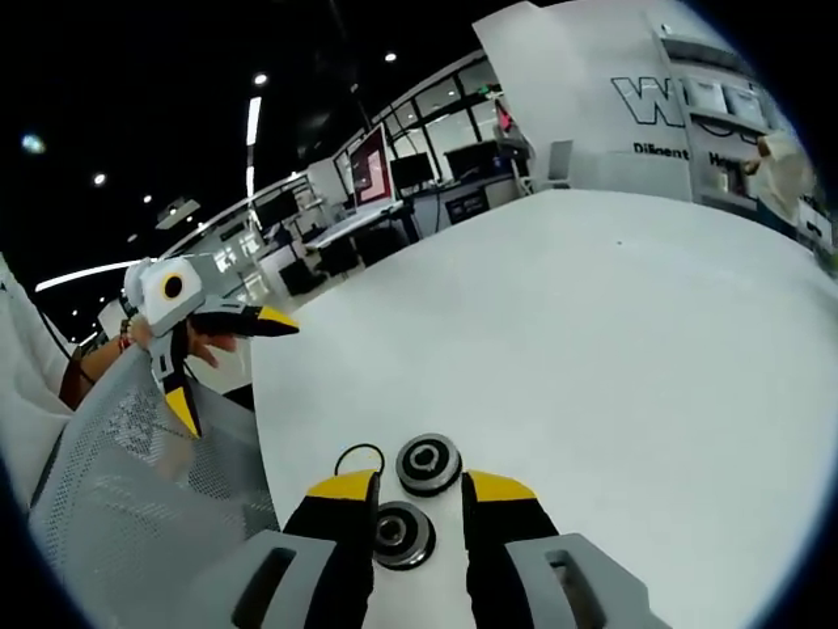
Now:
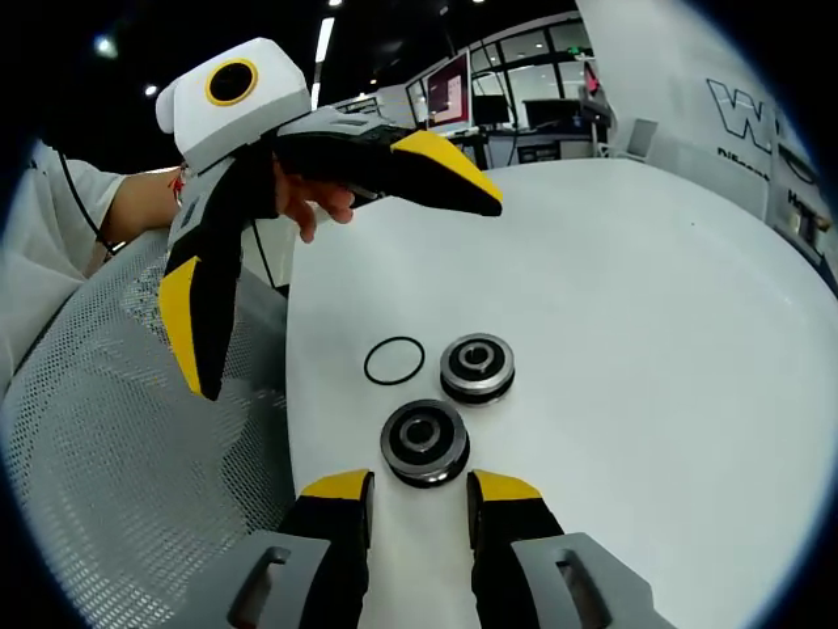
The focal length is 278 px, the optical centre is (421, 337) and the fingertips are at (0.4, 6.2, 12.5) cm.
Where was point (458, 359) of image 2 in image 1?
[410, 463]
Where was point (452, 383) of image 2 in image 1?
[410, 484]
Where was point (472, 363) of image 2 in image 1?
[422, 465]
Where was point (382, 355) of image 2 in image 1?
[348, 463]
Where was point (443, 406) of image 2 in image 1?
[406, 506]
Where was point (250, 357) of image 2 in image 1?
[225, 468]
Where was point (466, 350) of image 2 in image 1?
[415, 453]
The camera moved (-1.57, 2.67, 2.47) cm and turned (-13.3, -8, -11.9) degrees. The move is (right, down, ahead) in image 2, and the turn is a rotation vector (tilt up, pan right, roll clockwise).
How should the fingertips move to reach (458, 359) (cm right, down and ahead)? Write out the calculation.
Match in image 1: (410, 463)
Lens distortion: too large to triangulate
Depth by eye ≈ 15.2 cm
Right of the camera = (x - centre x) × depth / focal length = (458 - 421) × 15.2 / 278 = 2.0 cm
Down from the camera = (y - centre y) × depth / focal length = (359 - 337) × 15.2 / 278 = 1.2 cm
Offset = (right, down, depth) - fingertips = (2.0, 1.2, 15.2) - (0.4, 6.2, 12.5) = (1.6, -5.0, 2.7) cm
If I closed now, would that point be between the fingertips? no
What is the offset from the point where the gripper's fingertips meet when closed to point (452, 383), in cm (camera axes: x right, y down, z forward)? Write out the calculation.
Match in image 1: (410, 484)
Lens distortion: too large to triangulate
Depth by eye ≈ 14.6 cm
Right of the camera = (x - centre x) × depth / focal length = (452 - 421) × 14.6 / 278 = 1.6 cm
Down from the camera = (y - centre y) × depth / focal length = (383 - 337) × 14.6 / 278 = 2.4 cm
Offset = (right, down, depth) - fingertips = (1.6, 2.4, 14.6) - (0.4, 6.2, 12.5) = (1.2, -3.8, 2.1) cm
If I closed now, would that point be between the fingertips? no
